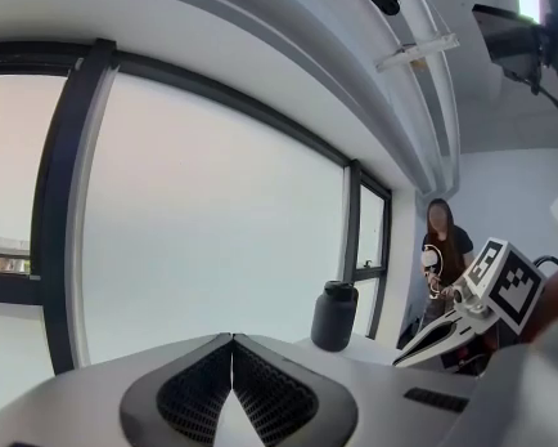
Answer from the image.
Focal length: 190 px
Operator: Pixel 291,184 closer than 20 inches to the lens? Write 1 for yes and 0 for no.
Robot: 0
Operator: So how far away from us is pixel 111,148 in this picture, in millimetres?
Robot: roughly 497 millimetres
